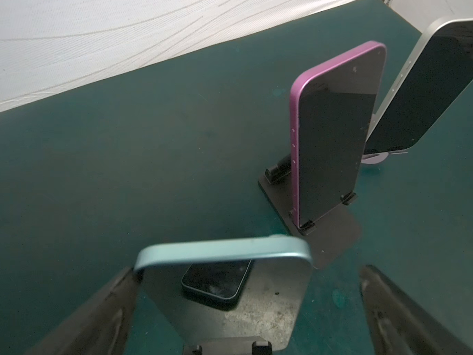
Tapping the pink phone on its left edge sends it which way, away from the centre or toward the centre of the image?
away from the centre
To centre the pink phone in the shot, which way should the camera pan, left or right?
right
